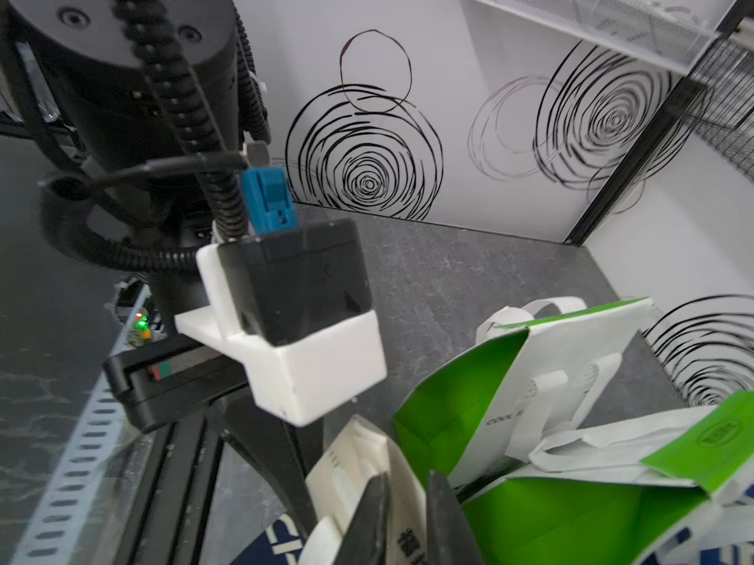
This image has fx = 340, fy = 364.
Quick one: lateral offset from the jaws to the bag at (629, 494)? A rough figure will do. Best guess: 15 centimetres right.
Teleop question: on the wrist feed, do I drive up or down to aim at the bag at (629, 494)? The answer is down.
